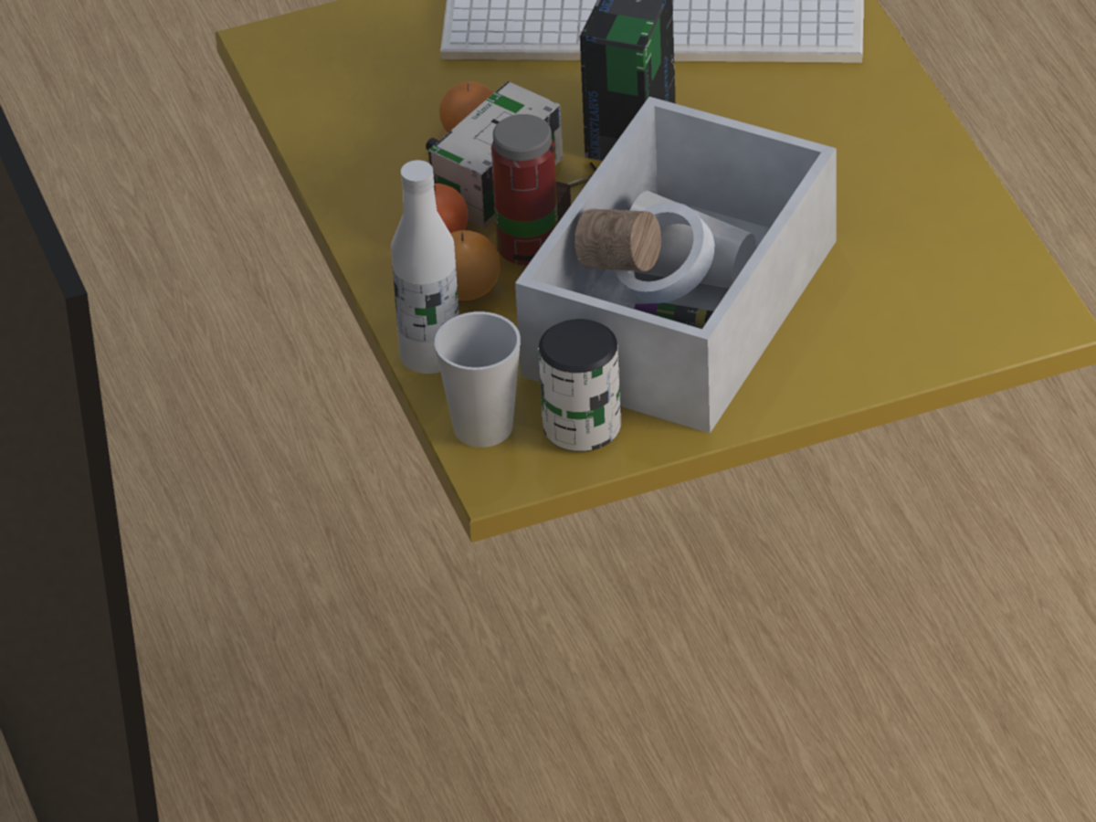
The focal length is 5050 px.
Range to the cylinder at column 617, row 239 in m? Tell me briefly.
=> 4.80m.
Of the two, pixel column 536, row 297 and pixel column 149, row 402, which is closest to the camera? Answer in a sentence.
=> Pixel column 536, row 297 is closer to the camera.
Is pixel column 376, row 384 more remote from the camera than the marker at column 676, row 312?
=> Yes
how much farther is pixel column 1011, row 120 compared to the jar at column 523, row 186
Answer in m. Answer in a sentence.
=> Pixel column 1011, row 120 is 1.52m farther back.
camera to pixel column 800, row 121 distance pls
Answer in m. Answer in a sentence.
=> It's roughly 5.11m from the lens.
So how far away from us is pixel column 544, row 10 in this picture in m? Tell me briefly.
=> Approximately 5.24m.
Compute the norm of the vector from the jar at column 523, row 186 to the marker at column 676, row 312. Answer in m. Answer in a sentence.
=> My estimate is 0.19m.
